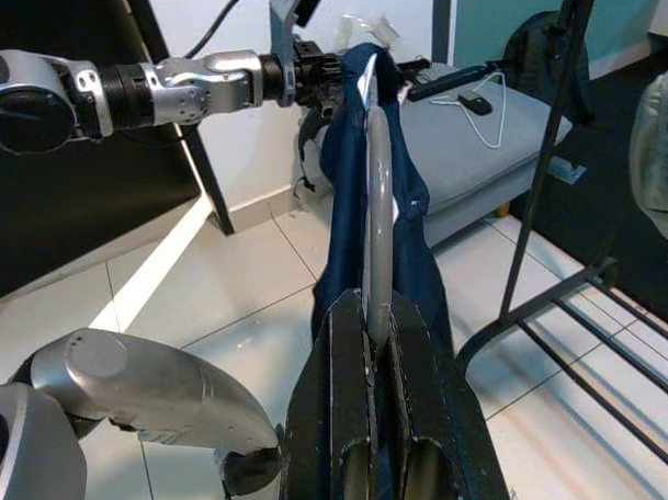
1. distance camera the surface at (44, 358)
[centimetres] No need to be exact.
I'd say 35 cm.
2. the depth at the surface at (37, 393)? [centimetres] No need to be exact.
Roughly 32 cm.
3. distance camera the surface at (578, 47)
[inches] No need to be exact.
I'd say 22 in.
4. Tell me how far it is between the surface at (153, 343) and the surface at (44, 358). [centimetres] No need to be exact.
roughly 9 cm
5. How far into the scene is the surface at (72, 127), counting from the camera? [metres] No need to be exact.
0.34 m.
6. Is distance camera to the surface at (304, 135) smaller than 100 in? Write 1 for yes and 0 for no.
1
